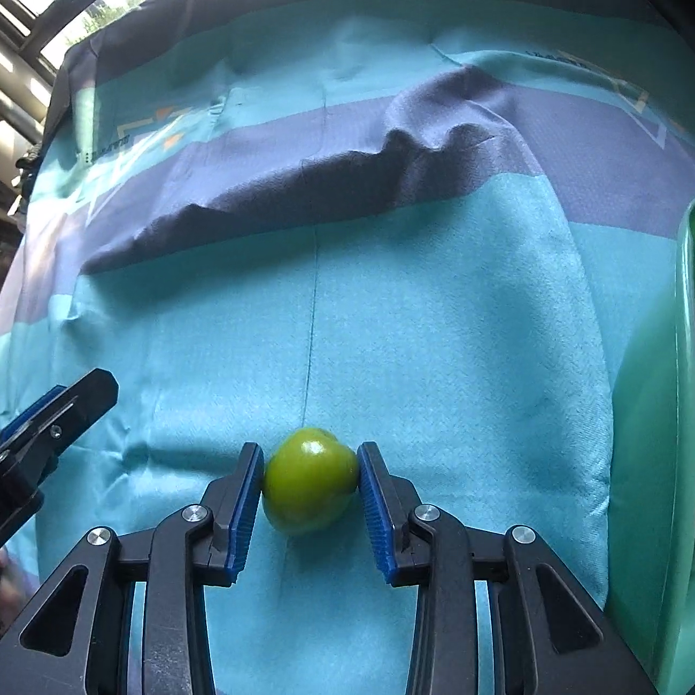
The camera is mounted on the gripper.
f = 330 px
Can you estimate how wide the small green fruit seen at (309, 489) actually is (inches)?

1.3 in

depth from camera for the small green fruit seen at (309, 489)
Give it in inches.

4.1 in

